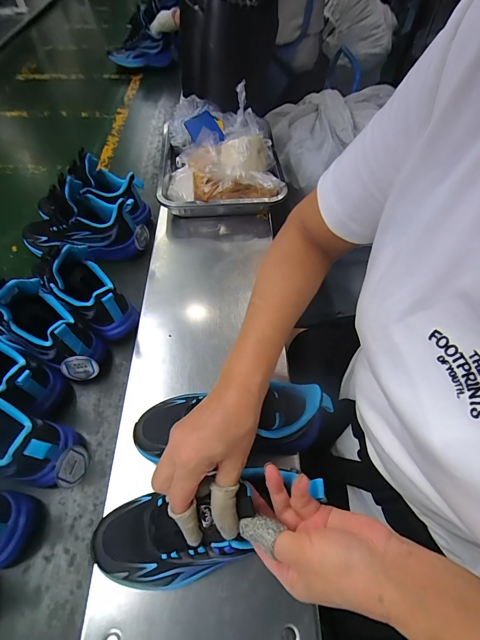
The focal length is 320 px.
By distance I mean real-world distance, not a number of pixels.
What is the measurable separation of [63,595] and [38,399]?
0.721 ft

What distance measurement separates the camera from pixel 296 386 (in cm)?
36.9

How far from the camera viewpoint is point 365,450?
36.2 cm

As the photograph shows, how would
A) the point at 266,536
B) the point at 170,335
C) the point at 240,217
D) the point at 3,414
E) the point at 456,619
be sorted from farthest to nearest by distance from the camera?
1. the point at 240,217
2. the point at 170,335
3. the point at 3,414
4. the point at 266,536
5. the point at 456,619

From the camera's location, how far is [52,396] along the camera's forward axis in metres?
0.437

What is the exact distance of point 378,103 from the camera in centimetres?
125.6

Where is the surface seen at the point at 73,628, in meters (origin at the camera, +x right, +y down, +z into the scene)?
(-0.172, 0.318, 0.329)

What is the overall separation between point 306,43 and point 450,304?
1426 millimetres

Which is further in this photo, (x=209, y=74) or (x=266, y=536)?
(x=209, y=74)

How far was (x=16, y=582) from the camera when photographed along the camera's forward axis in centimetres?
35.6

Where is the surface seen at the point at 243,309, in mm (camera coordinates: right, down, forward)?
(6, -18, 547)

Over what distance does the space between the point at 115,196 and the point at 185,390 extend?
1.308ft

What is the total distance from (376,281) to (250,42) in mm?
944

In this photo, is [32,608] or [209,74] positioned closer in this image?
[32,608]

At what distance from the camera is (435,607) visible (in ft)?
0.648

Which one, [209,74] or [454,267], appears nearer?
[454,267]

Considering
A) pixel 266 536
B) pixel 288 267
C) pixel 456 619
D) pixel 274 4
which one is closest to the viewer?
pixel 456 619

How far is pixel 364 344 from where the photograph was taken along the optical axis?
0.885 ft

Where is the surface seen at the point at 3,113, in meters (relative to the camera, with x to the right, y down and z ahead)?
(-0.674, -0.591, 0.913)

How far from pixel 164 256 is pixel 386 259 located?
45.8 centimetres

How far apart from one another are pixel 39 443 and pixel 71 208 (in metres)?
0.376

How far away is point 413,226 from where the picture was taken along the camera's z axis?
0.218 m

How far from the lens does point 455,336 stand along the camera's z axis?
0.668 ft
